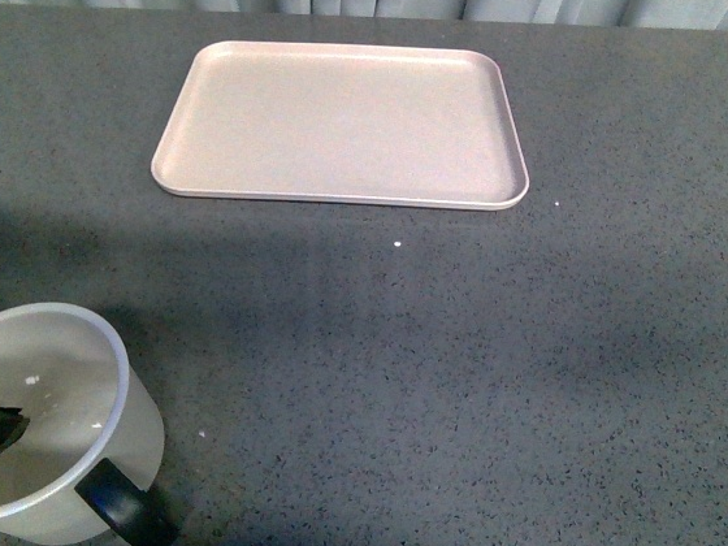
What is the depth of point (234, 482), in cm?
27.9
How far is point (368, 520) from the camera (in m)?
0.27
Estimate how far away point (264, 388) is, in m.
0.32
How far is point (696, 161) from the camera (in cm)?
45.7
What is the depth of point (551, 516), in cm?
27.2
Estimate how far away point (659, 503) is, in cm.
27.8
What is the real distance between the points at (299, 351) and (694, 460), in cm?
23.9
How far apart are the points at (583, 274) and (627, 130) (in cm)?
19.4
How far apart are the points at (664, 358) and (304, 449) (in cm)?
24.1
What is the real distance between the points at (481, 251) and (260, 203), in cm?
17.8
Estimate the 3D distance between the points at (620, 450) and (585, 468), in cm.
2.6
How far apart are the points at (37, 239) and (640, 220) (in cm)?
47.7
